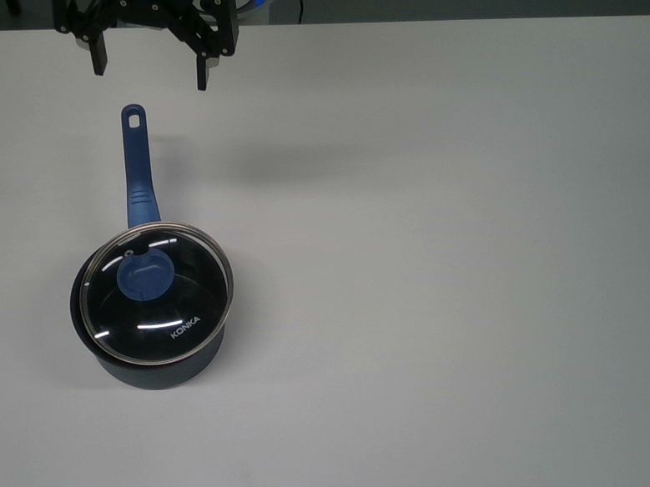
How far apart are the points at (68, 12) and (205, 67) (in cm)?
11.9
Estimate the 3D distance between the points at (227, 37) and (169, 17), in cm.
4.9
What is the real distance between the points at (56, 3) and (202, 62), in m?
0.125
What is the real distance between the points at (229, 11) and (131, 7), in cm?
7.8
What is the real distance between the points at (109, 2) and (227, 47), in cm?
9.9
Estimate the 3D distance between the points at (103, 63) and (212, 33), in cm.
10.8
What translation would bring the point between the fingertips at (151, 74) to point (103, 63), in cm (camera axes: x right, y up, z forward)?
-4.2, 0.8, -0.5
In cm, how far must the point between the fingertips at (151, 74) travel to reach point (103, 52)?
4.5
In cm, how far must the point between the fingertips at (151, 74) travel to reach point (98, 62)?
4.7
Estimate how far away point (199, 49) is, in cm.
62.1
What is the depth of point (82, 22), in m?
0.623
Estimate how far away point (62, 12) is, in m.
0.607
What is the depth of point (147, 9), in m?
0.595
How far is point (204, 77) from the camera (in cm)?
65.5
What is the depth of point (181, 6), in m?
0.589
